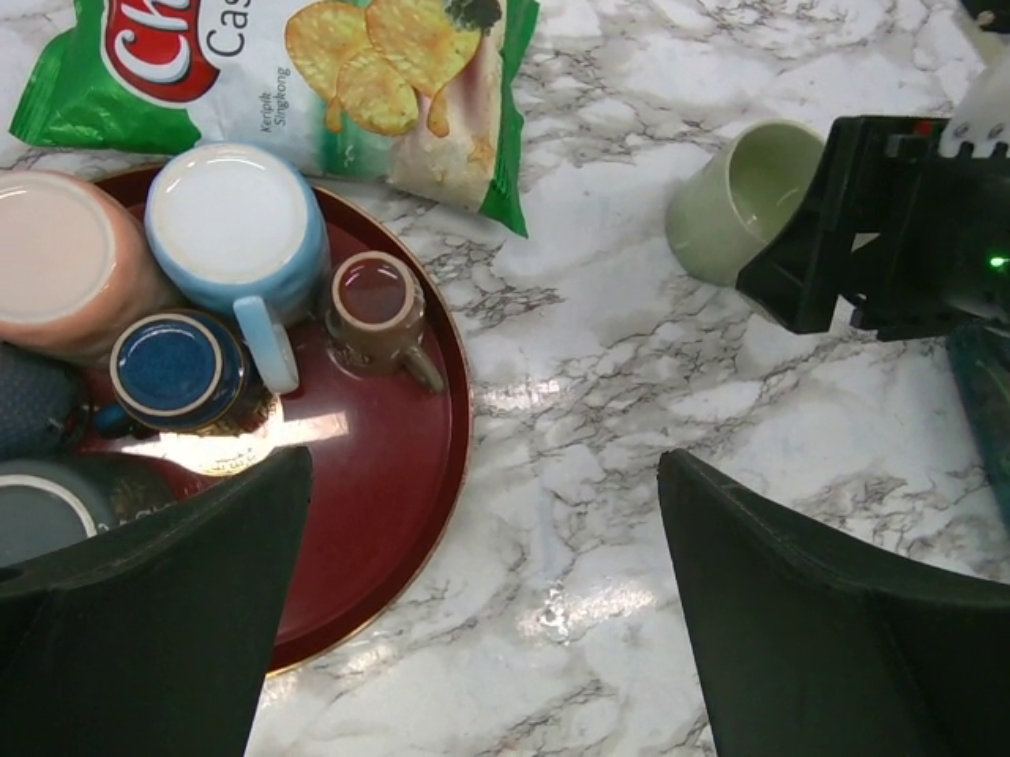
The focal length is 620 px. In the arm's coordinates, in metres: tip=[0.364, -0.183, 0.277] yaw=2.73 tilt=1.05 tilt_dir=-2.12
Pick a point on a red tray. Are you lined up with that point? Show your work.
Red tray: at (387, 442)
Spot straight below the gripper: (407, 476)
Error right in the image ~ -0.013 m
Error up in the image ~ 0.022 m
Image right, in the arm's axes = (cos(yaw), sin(yaw)) = (cos(2.73), sin(2.73)) = (-0.916, 0.400)
Image up, in the arm's axes = (-sin(yaw), cos(yaw)) = (-0.400, -0.916)
Move = error right * image right + error up * image up = -0.013 * (-0.916, 0.400) + 0.022 * (-0.400, -0.916) = (0.003, -0.025) m
Goal = tip + move = (0.364, -0.183) + (0.003, -0.025) = (0.367, -0.208) m
Distance to move = sqrt(0.003**2 + (-0.025)**2) = 0.025 m
Lined up (within 0.02 m)? 0.025 >= 0.02, so no
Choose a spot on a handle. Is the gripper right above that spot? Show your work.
Handle: at (264, 331)
Spot straight below the gripper: (407, 476)
Error right in the image ~ -0.080 m
Error up in the image ~ 0.073 m
Image right, in the arm's axes = (cos(yaw), sin(yaw)) = (cos(2.73), sin(2.73)) = (-0.916, 0.400)
Image up, in the arm's axes = (-sin(yaw), cos(yaw)) = (-0.400, -0.916)
Move = error right * image right + error up * image up = -0.080 * (-0.916, 0.400) + 0.073 * (-0.400, -0.916) = (0.044, -0.099) m
Goal = tip + move = (0.364, -0.183) + (0.044, -0.099) = (0.408, -0.282) m
Distance to move = sqrt(0.044**2 + (-0.099)**2) = 0.108 m
Lined up (within 0.02 m)? 0.108 >= 0.02, so no
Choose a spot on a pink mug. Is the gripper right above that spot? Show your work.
Pink mug: at (82, 275)
Spot straight below the gripper: (407, 476)
Error right in the image ~ -0.158 m
Error up in the image ~ 0.092 m
Image right, in the arm's axes = (cos(yaw), sin(yaw)) = (cos(2.73), sin(2.73)) = (-0.916, 0.400)
Image up, in the arm's axes = (-sin(yaw), cos(yaw)) = (-0.400, -0.916)
Move = error right * image right + error up * image up = -0.158 * (-0.916, 0.400) + 0.092 * (-0.400, -0.916) = (0.108, -0.147) m
Goal = tip + move = (0.364, -0.183) + (0.108, -0.147) = (0.472, -0.330) m
Distance to move = sqrt(0.108**2 + (-0.147)**2) = 0.182 m
Lined up (within 0.02 m)? 0.182 >= 0.02, so no
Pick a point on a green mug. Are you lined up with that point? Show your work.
Green mug: at (766, 174)
Spot straight below the gripper: (407, 476)
Error right in the image ~ 0.242 m
Error up in the image ~ 0.209 m
Image right, in the arm's axes = (cos(yaw), sin(yaw)) = (cos(2.73), sin(2.73)) = (-0.916, 0.400)
Image up, in the arm's axes = (-sin(yaw), cos(yaw)) = (-0.400, -0.916)
Move = error right * image right + error up * image up = 0.242 * (-0.916, 0.400) + 0.209 * (-0.400, -0.916) = (-0.305, -0.095) m
Goal = tip + move = (0.364, -0.183) + (-0.305, -0.095) = (0.059, -0.278) m
Distance to move = sqrt((-0.305)**2 + (-0.095)**2) = 0.319 m
Lined up (within 0.02 m)? 0.319 >= 0.02, so no
